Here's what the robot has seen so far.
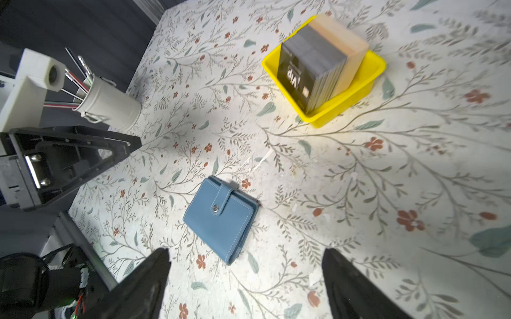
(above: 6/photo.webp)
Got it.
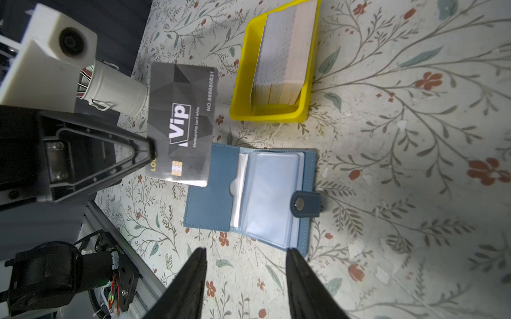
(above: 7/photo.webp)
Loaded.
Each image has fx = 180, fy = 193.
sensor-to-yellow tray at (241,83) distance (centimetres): 23.3
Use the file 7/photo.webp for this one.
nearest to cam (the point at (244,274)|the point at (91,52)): point at (91,52)
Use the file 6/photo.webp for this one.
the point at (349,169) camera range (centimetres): 20.0
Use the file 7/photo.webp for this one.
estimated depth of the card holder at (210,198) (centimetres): 22.7
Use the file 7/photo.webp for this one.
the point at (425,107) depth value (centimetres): 15.1
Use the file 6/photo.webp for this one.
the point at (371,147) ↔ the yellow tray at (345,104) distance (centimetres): 5.3
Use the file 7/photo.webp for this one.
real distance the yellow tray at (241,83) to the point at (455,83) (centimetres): 20.0
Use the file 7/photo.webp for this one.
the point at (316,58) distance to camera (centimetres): 21.7
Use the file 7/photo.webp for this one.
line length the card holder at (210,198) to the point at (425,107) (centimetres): 22.9
